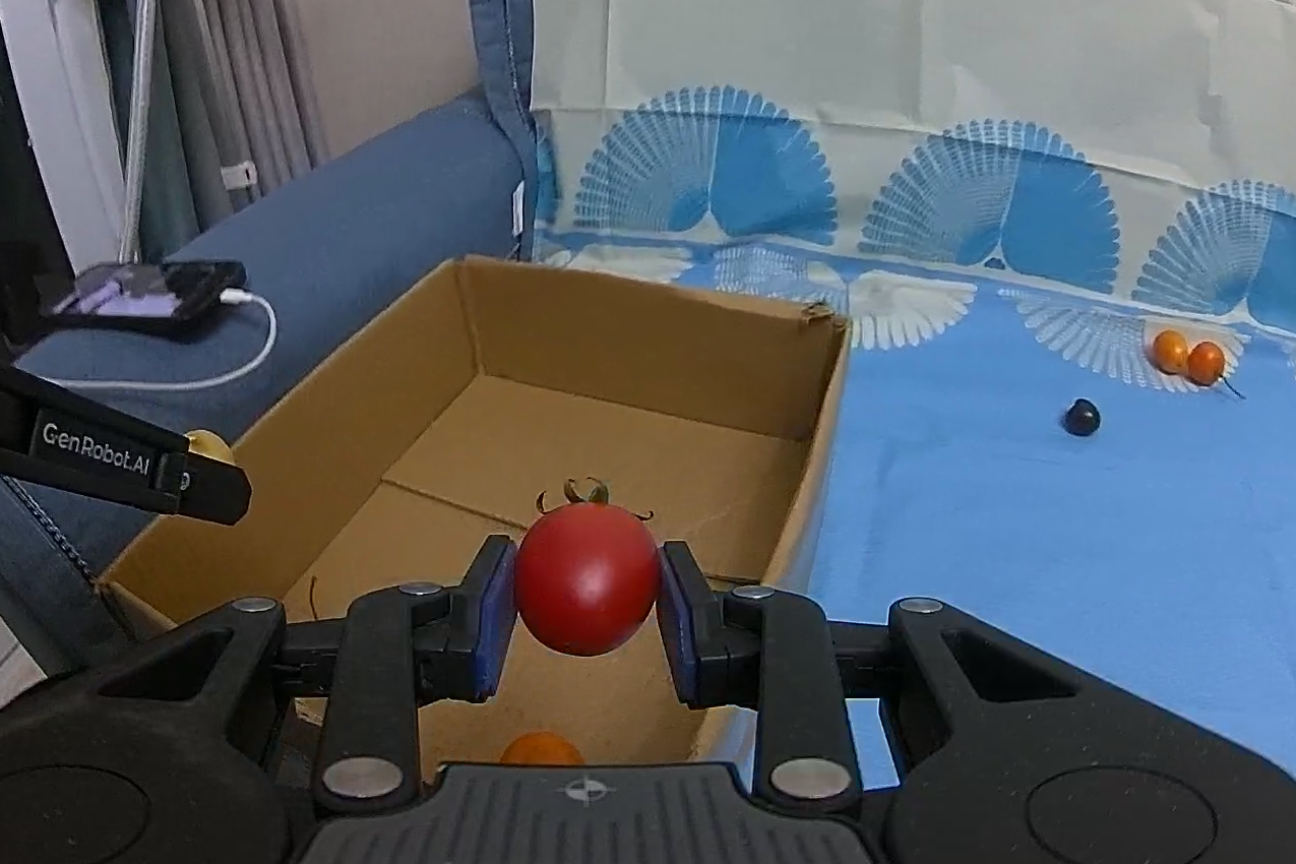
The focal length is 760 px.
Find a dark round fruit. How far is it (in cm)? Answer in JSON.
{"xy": [1084, 416], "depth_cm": 49.1}
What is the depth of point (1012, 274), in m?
0.668
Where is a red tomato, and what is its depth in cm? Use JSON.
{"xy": [587, 562], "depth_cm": 12.5}
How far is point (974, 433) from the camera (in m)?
0.519
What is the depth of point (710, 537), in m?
0.438
